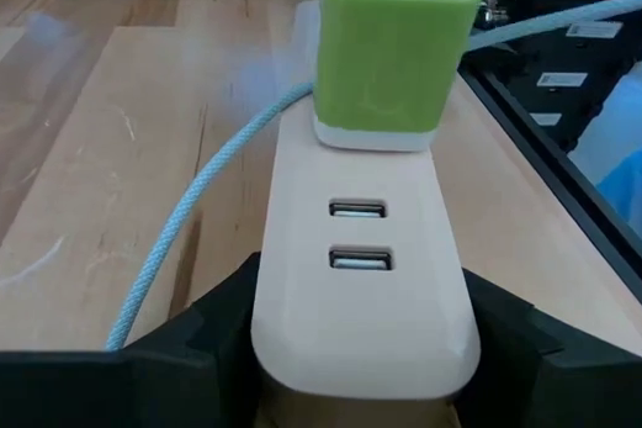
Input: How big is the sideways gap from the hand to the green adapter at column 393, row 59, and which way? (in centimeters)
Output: 1.1 centimeters to the right
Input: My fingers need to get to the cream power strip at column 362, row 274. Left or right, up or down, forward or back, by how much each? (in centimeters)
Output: 0.2 centimeters to the right, 1.6 centimeters up, 2.6 centimeters back
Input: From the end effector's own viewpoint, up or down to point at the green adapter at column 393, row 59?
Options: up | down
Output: up
